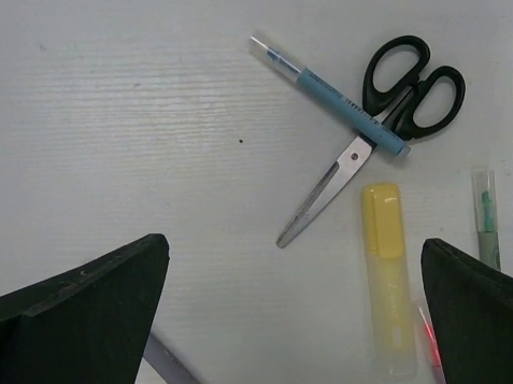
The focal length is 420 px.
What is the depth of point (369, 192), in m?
0.254
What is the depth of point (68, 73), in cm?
24.8
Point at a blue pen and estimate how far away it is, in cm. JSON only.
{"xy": [262, 47], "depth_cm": 26.1}
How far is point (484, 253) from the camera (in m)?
0.265
